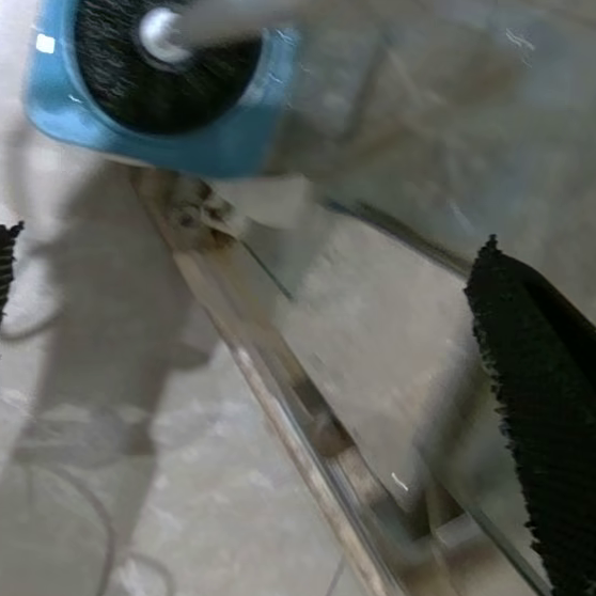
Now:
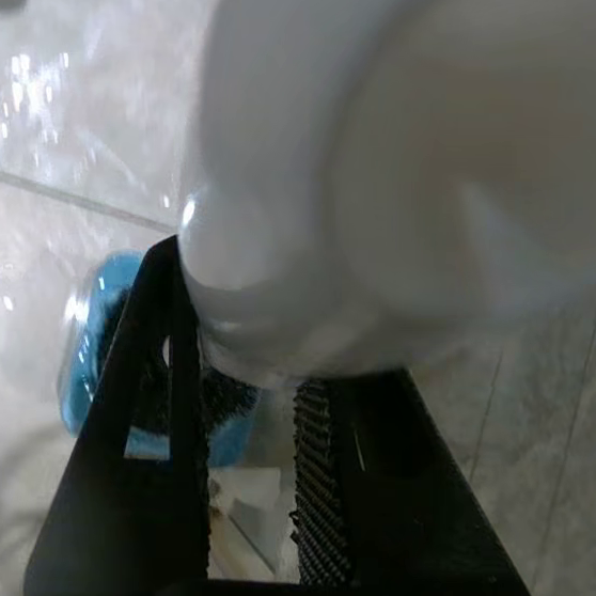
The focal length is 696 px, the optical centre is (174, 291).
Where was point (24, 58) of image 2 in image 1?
out of view
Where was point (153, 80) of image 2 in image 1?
out of view
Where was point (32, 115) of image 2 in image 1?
out of view
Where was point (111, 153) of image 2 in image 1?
out of view
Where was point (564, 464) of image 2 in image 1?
out of view
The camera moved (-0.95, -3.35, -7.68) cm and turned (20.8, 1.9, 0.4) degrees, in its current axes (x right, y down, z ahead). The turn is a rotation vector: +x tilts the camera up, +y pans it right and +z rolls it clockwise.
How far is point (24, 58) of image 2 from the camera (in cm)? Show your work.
In image 1: out of view, so can't triangulate
Depth ≈ 52.5 cm
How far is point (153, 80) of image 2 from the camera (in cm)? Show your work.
In image 1: out of view, so can't triangulate
Depth ≈ 54.1 cm
